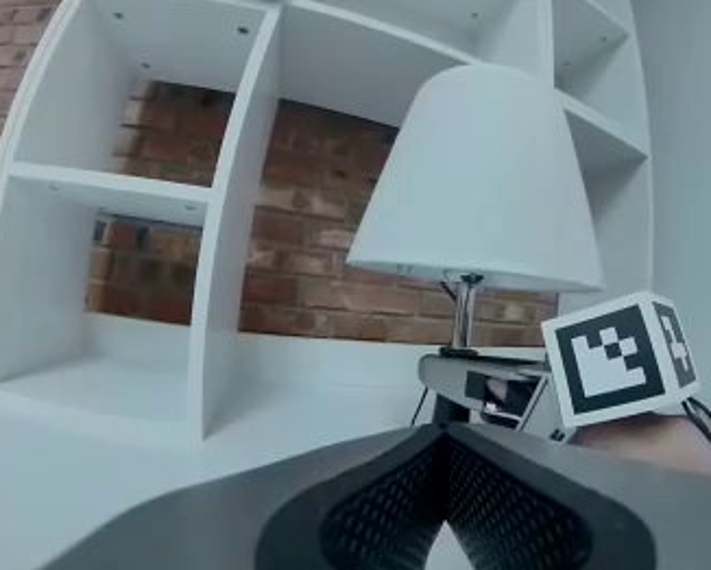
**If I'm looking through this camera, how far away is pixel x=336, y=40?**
15.2 inches

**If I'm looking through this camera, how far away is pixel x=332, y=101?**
21.8 inches

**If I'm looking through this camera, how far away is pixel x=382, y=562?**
2.9 inches

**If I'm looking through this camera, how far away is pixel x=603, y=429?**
5.9 inches

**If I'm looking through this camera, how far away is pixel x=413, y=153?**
8.5 inches

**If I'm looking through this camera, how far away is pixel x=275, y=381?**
21.7 inches

